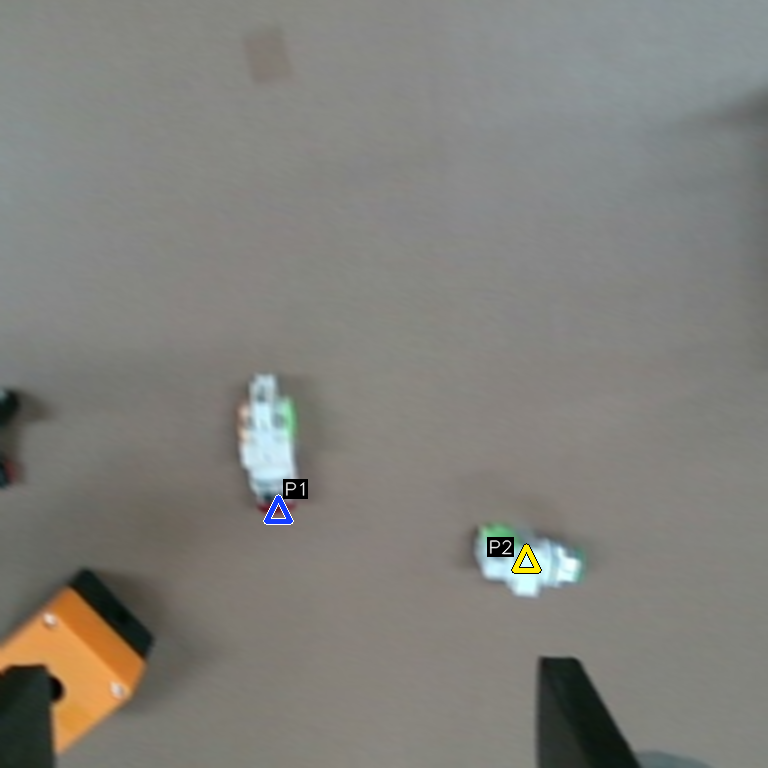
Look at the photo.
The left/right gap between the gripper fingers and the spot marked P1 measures 36 mm to the left.
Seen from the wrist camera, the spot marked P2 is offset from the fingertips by 118 mm to the right.
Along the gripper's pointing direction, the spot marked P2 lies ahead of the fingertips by 340 mm.
